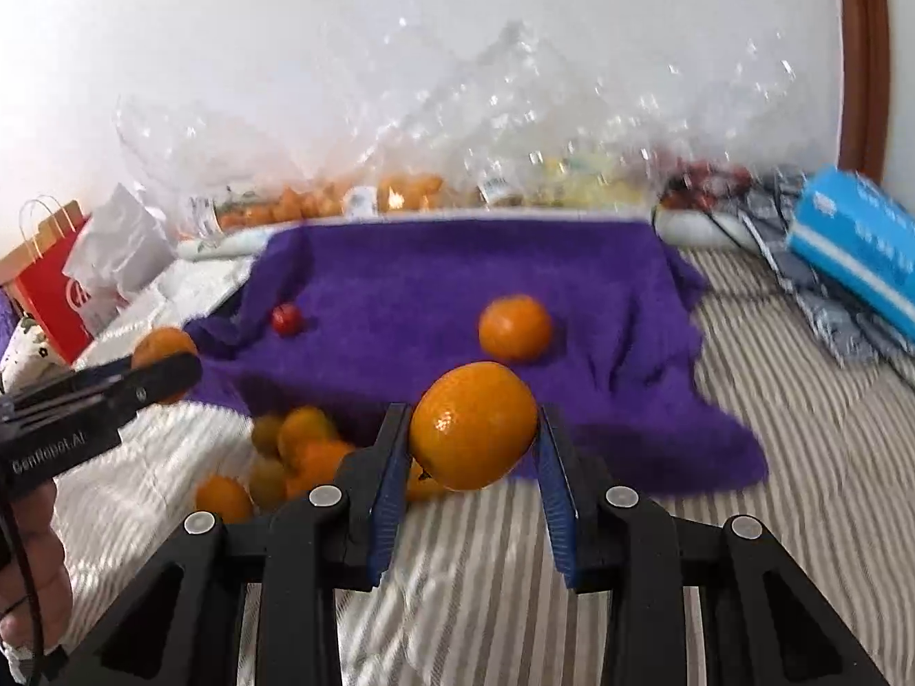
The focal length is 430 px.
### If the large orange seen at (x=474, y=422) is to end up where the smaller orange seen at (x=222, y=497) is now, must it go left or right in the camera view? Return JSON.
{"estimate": "left"}

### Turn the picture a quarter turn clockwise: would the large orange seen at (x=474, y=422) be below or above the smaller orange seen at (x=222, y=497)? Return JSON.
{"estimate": "below"}

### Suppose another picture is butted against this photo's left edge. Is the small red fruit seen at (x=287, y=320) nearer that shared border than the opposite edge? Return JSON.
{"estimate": "yes"}

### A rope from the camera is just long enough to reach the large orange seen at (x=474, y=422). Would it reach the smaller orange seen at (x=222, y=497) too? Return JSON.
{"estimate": "no"}

